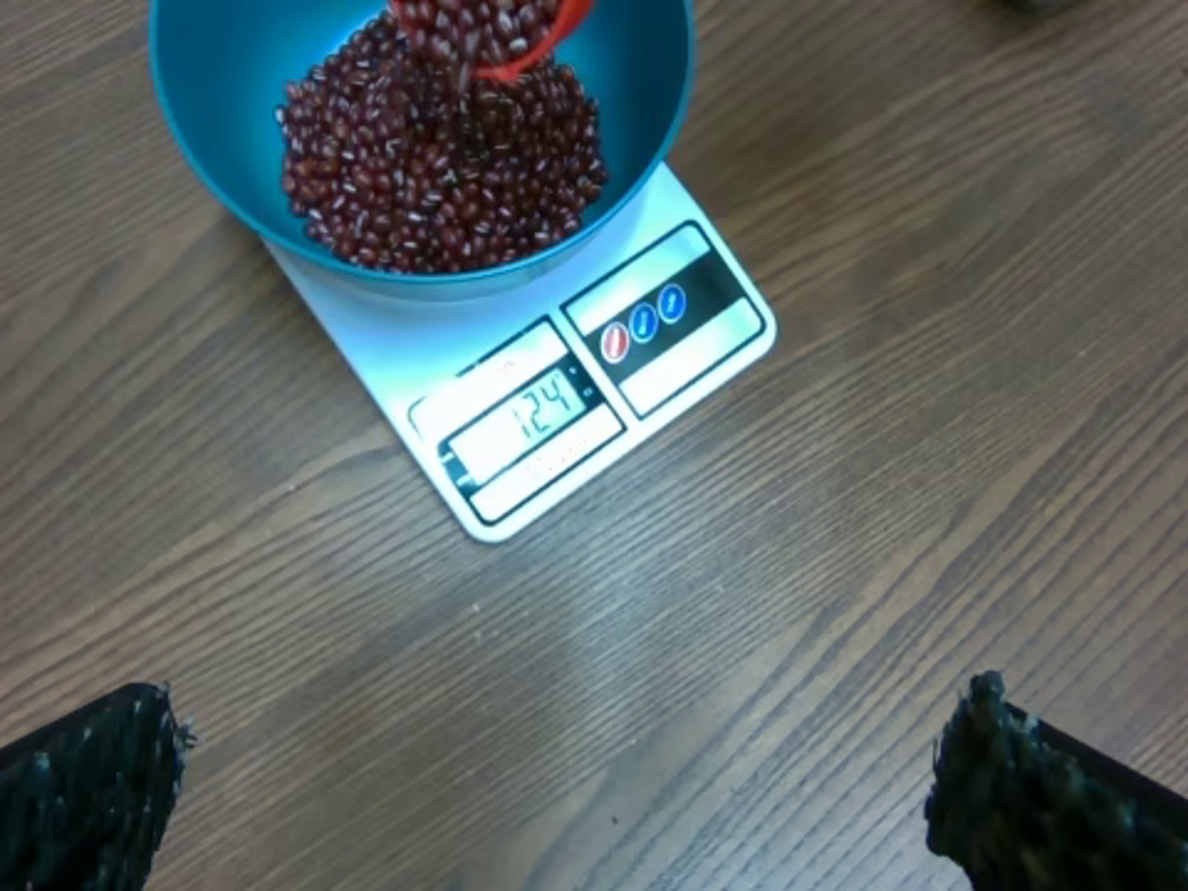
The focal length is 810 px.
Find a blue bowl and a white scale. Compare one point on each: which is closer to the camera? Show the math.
Blue bowl: pixel (236, 48), depth ≈ 27.7 cm
White scale: pixel (528, 379), depth ≈ 31.5 cm
Compare the depths: 27.7 < 31.5
Closer: blue bowl
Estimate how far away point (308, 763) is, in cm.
30.3
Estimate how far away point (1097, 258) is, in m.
0.364
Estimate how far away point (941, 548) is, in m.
0.336
